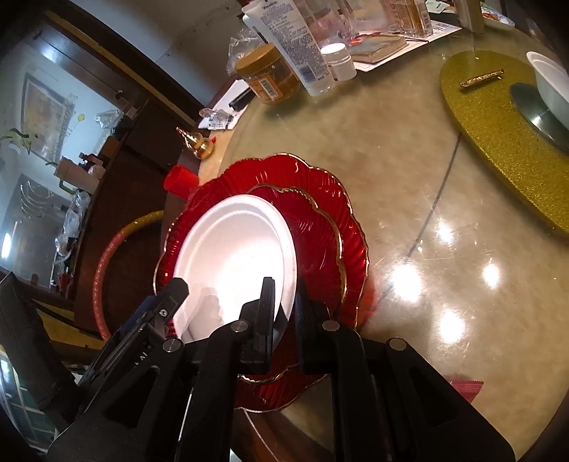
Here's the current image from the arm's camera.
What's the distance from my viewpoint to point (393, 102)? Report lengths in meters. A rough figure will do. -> about 0.22 m
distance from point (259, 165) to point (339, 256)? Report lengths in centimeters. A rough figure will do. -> about 11 cm
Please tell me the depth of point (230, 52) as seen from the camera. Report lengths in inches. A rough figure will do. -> about 17 in
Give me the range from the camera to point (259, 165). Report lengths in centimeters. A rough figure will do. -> about 18 cm
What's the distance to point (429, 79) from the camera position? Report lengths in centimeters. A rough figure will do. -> about 20 cm
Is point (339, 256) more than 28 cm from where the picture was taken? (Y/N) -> N
